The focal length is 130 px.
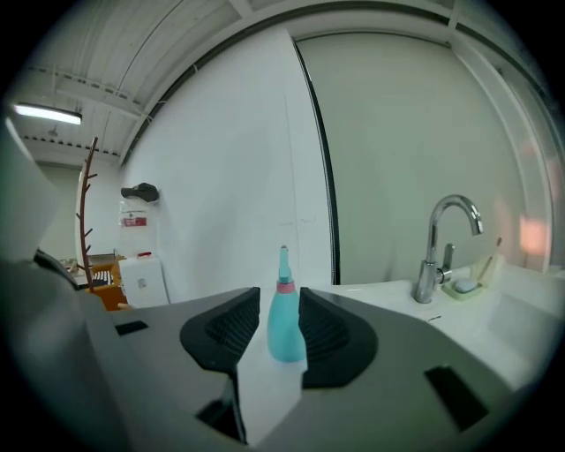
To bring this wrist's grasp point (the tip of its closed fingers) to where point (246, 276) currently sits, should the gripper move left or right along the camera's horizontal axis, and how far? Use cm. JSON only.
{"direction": "left", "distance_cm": 12.9}

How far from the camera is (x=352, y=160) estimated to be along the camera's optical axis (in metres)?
0.479

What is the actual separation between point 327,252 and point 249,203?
313 millimetres

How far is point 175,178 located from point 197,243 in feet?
1.522

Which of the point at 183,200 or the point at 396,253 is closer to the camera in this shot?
the point at 396,253

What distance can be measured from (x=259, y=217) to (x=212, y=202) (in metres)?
0.251

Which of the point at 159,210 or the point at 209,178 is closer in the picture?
the point at 209,178

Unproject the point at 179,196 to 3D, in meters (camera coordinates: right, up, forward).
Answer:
(-0.589, 0.156, 0.640)

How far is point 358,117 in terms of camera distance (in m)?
0.461

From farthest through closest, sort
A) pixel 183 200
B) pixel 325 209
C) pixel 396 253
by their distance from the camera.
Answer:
pixel 183 200 → pixel 396 253 → pixel 325 209

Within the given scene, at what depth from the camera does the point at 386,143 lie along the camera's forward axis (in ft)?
1.408

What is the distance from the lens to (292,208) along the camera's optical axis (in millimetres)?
414

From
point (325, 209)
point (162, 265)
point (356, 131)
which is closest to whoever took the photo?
point (325, 209)

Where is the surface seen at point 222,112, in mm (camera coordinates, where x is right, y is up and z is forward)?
(-320, 590, 549)

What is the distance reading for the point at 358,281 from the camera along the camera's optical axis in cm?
46.5

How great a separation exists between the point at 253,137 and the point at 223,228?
1.265ft

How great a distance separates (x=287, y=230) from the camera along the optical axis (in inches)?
16.46

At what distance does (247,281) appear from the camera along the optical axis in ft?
1.535

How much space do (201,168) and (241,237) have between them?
425 millimetres

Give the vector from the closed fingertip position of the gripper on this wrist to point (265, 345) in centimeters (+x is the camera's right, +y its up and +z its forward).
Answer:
(-2.9, -19.3, 10.6)

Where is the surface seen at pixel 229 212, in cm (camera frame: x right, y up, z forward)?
(-20.9, 4.5, 50.0)

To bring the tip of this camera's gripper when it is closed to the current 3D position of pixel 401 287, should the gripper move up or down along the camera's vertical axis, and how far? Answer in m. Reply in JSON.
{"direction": "down", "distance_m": 0.130}

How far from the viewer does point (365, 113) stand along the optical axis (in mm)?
450

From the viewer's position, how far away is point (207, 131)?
58.0 centimetres

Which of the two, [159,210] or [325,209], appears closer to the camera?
[325,209]

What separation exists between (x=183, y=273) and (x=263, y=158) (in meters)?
0.733

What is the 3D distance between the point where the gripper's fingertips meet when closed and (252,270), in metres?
0.388
